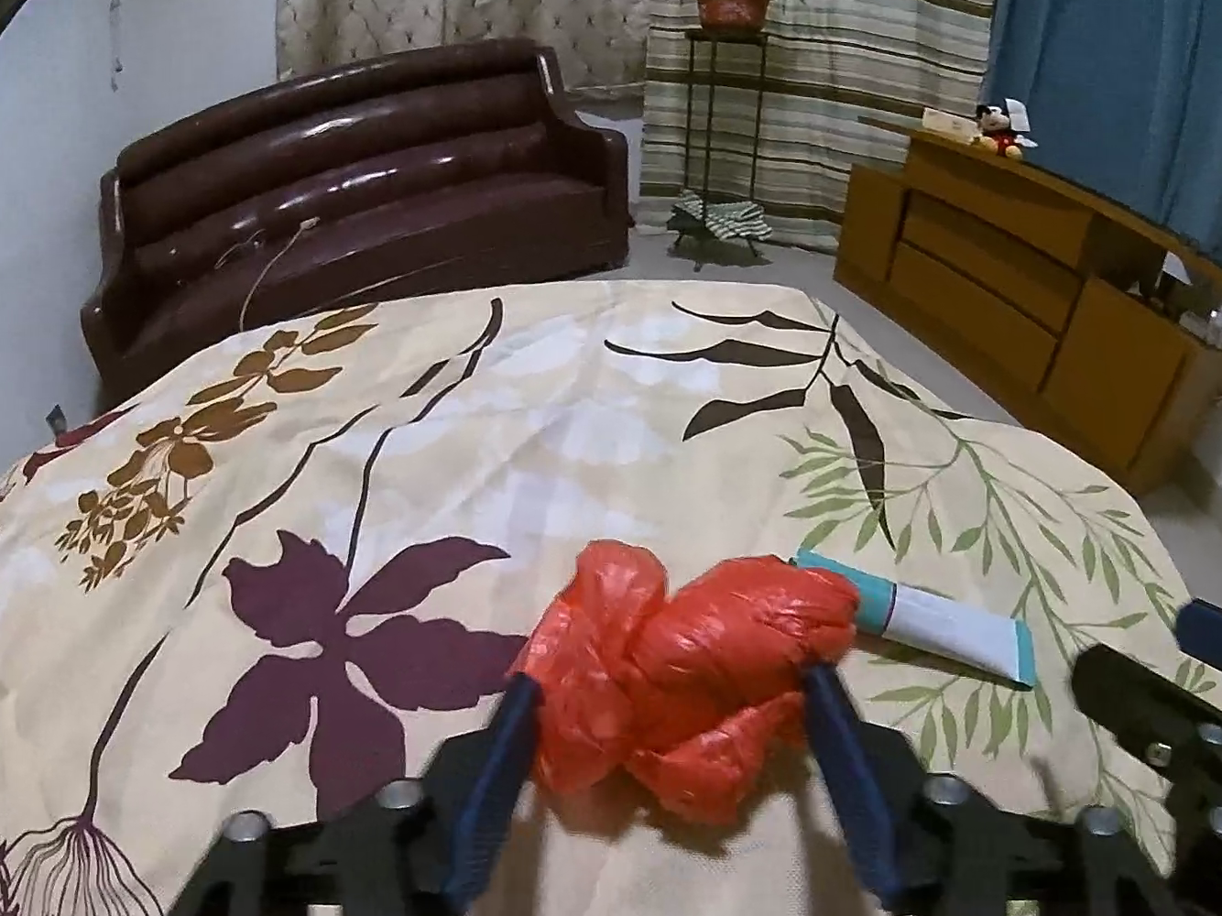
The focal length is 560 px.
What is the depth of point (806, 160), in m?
1.835
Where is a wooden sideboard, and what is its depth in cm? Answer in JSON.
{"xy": [996, 260], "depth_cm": 120.3}
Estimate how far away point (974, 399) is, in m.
1.388
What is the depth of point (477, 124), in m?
1.659
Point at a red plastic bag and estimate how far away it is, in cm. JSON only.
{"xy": [681, 690], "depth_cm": 10.7}
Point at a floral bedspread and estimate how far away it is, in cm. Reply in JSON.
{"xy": [284, 574], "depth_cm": 16.0}
